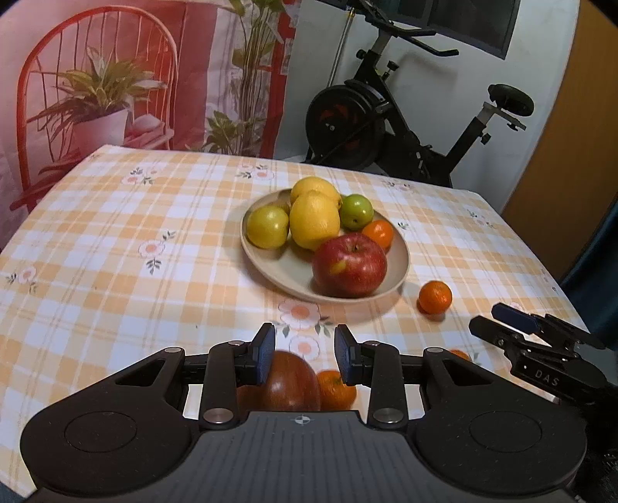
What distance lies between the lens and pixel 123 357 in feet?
0.642

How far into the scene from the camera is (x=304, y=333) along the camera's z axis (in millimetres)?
251

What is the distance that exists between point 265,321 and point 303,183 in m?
0.176

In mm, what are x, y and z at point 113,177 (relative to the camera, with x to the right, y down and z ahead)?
(-306, -137, 381)

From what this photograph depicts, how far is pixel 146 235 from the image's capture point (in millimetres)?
302

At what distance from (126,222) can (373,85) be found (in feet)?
4.145

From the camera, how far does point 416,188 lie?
1.776 ft

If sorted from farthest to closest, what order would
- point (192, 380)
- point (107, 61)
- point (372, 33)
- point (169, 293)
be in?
point (372, 33) → point (107, 61) → point (169, 293) → point (192, 380)

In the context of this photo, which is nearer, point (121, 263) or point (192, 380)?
point (192, 380)

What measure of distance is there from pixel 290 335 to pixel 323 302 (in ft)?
0.169

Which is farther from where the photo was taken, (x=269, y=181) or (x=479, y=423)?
(x=269, y=181)

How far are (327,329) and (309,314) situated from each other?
22 millimetres

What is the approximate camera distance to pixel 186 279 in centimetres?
27.0

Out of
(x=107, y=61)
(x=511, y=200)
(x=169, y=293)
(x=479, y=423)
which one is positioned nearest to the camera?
(x=479, y=423)

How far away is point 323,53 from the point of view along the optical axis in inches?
51.83

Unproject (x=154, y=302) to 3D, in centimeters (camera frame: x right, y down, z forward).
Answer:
(-13.7, 3.7, 24.2)

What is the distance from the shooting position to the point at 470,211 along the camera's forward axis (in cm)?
51.9

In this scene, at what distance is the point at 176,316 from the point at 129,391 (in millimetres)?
187

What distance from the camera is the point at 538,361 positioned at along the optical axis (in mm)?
144

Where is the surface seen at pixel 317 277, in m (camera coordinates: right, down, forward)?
(0.013, 0.014, 0.266)

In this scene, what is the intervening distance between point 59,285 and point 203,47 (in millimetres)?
671

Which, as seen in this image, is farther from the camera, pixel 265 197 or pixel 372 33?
pixel 372 33

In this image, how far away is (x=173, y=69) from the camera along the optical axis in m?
0.536
